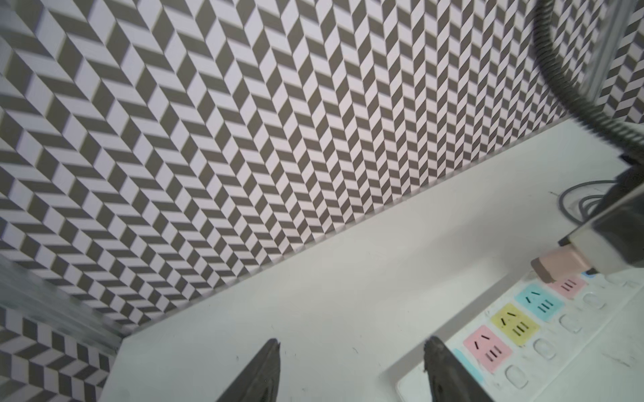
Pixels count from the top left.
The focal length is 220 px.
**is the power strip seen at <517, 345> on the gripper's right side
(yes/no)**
yes

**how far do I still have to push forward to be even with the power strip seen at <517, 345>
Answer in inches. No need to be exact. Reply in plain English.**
About 4 in.

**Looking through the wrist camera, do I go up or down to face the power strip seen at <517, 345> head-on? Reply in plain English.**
Move the hand down.

